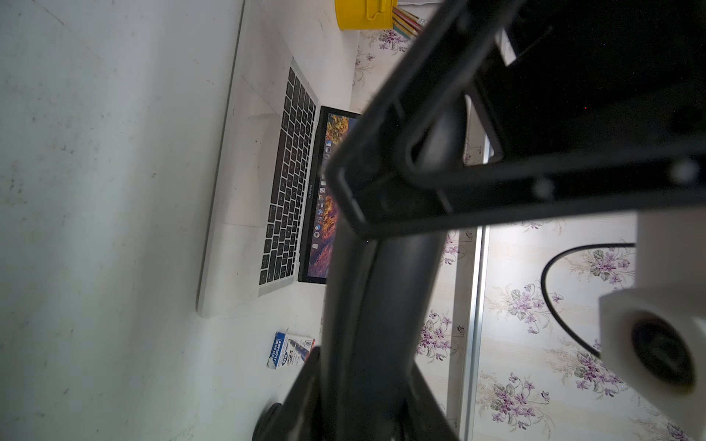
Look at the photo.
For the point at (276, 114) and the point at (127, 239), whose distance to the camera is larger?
the point at (276, 114)
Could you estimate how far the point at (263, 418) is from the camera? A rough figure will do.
about 15 inches
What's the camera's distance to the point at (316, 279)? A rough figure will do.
about 17 inches
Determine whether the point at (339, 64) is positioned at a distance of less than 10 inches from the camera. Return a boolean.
false
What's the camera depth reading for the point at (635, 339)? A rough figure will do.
about 3 inches
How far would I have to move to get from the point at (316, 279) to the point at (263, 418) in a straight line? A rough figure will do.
about 8 inches
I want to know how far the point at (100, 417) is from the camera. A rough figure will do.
about 6 inches
